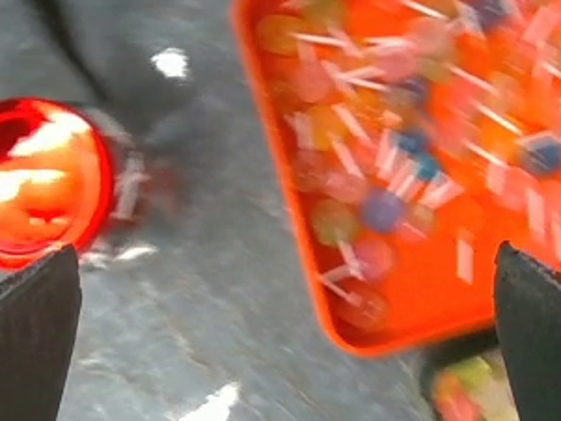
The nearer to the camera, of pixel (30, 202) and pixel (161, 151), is pixel (30, 202).
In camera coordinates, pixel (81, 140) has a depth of 0.258 m.
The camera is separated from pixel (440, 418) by 0.330 m.
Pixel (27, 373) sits 0.123 m from the camera.
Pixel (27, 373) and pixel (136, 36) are 0.295 m apart.
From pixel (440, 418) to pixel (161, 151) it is 0.192 m.
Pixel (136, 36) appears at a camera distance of 0.390 m.
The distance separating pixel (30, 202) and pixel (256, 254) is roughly 0.149 m.
